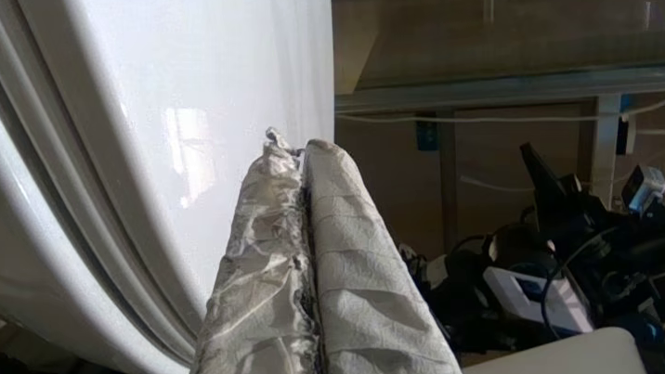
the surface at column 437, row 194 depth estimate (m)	1.49
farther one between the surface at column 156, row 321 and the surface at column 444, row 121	surface at column 444, row 121
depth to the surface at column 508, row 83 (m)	1.35
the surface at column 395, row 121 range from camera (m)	1.43
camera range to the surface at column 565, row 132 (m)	1.37
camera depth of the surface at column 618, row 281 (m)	0.72
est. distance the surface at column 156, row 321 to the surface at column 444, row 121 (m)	1.24
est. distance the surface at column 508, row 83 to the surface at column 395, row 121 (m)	0.25
